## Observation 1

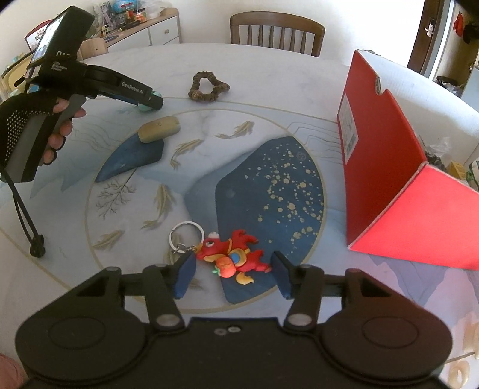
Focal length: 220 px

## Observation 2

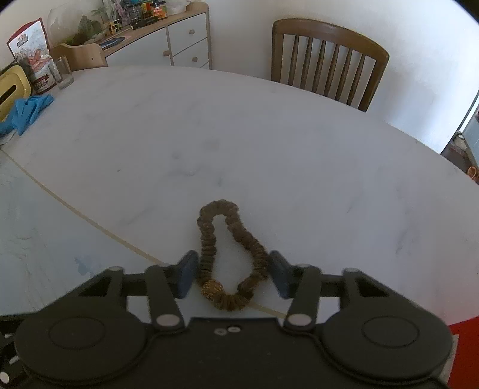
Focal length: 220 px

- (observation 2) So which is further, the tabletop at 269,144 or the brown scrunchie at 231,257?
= tabletop
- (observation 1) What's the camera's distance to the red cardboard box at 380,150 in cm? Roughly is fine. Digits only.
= 14
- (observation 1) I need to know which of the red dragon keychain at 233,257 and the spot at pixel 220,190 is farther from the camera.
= spot at pixel 220,190
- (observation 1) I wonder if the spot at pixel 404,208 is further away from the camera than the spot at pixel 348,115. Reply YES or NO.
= NO.
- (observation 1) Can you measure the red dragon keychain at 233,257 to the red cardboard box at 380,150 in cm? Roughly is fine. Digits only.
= 14
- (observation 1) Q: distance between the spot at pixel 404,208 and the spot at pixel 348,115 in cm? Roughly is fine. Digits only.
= 16
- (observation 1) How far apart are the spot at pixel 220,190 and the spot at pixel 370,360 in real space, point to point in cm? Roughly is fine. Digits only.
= 19
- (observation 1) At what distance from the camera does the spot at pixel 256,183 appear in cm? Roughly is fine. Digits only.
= 22
